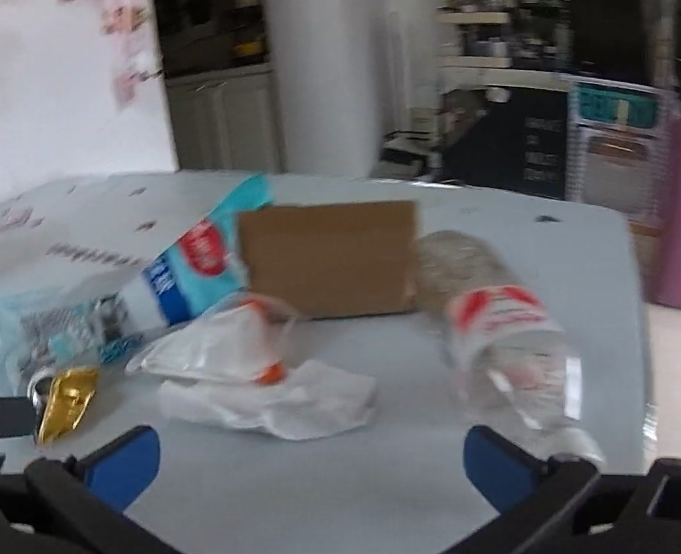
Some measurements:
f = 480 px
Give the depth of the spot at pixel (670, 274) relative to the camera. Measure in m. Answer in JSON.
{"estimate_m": 1.61}
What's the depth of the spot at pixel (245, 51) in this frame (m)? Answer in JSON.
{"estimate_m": 2.42}
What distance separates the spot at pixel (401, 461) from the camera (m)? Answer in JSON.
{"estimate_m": 0.24}
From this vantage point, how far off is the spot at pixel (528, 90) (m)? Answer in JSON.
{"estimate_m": 1.90}
